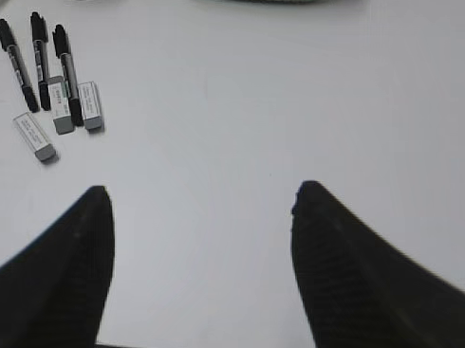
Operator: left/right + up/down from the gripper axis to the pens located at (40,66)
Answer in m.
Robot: 0.154 m left / 0.065 m down.
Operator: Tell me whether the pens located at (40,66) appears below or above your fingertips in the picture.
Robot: Above.
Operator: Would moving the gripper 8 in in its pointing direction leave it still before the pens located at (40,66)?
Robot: Yes.
